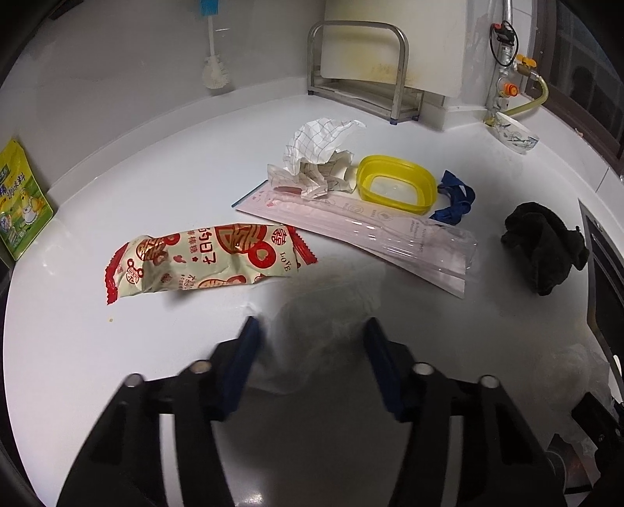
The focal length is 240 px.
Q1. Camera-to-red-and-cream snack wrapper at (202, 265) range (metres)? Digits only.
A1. 0.114

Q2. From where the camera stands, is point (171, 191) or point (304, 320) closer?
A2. point (304, 320)

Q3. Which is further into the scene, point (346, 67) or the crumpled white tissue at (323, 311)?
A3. point (346, 67)

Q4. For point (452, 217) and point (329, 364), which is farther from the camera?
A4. point (452, 217)

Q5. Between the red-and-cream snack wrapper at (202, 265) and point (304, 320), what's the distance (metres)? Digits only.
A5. 0.061

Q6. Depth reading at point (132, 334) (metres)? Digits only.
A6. 0.118

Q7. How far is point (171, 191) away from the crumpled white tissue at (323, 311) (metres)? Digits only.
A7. 0.194

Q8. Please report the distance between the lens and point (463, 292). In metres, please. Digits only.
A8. 0.141

